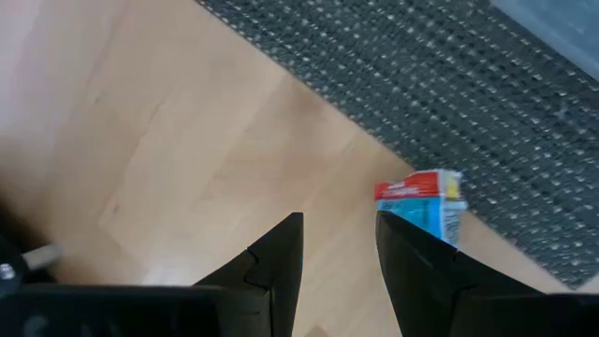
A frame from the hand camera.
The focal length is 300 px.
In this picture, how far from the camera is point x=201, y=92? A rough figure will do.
16 centimeters
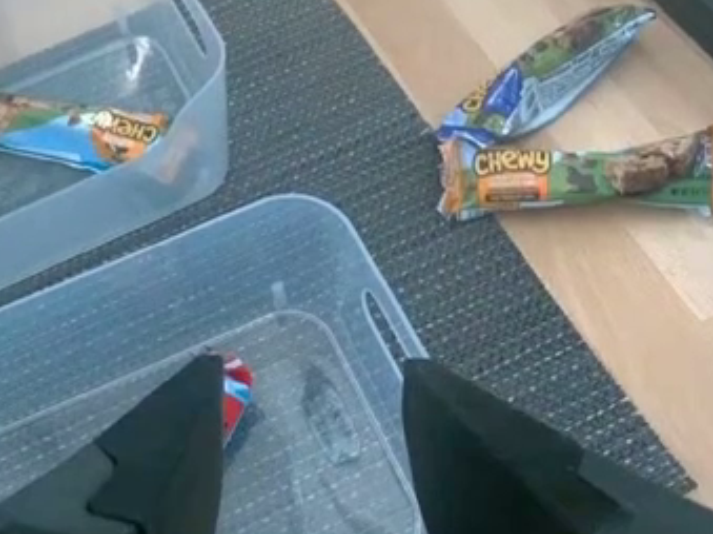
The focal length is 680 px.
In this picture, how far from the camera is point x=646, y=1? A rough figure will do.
41 centimeters
